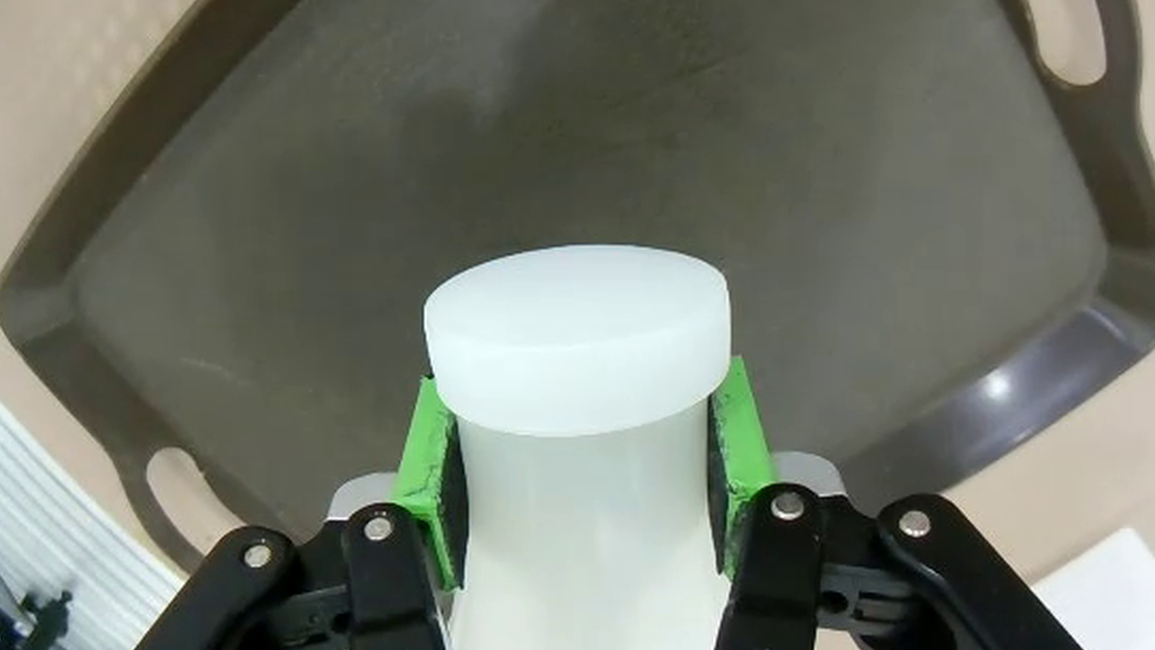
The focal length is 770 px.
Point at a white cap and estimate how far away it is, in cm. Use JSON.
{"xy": [565, 339], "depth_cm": 10.9}
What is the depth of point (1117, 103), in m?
0.194
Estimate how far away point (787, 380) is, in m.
0.267
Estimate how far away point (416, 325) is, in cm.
26.9
